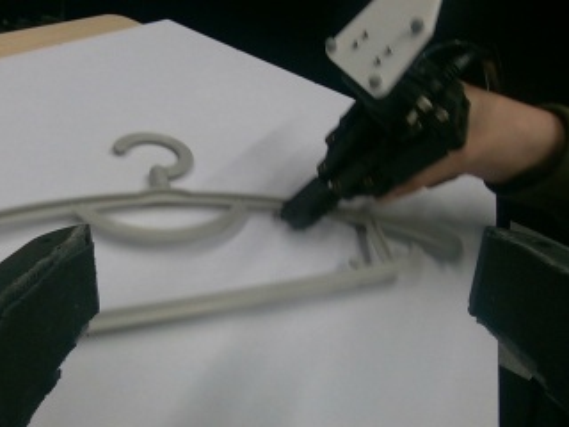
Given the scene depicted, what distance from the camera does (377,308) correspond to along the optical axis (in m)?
0.271

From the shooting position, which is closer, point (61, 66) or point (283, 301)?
point (283, 301)

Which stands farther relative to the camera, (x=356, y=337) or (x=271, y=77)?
(x=271, y=77)

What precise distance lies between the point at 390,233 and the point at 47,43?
18.46 inches

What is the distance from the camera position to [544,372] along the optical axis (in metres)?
0.077

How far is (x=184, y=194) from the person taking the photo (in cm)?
29.5

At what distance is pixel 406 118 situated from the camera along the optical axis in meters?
0.230

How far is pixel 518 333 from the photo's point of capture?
3.24 inches

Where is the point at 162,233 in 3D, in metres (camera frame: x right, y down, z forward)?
(-0.085, 0.014, 0.263)

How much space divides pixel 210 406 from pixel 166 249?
106 millimetres

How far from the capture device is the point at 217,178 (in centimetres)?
32.5

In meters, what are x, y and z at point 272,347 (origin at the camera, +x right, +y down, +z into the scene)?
(-0.007, 0.078, 0.225)

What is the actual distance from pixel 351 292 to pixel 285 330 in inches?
2.41

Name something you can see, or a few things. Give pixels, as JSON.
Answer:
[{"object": "hanger", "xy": [175, 201]}]

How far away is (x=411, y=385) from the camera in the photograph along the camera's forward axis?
0.771ft

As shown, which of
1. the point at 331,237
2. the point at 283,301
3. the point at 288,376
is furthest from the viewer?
the point at 331,237

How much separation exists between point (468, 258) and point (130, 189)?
0.923 ft

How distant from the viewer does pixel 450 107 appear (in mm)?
224
